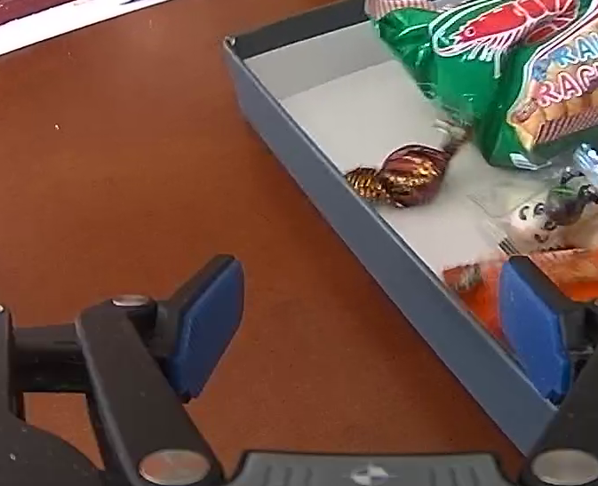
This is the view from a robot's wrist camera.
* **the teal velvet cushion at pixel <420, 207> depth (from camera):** no teal velvet cushion visible
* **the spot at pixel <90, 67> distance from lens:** 39.1 centimetres
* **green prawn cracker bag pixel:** <544, 74>
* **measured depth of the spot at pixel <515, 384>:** 15.8 centimetres
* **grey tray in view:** yes
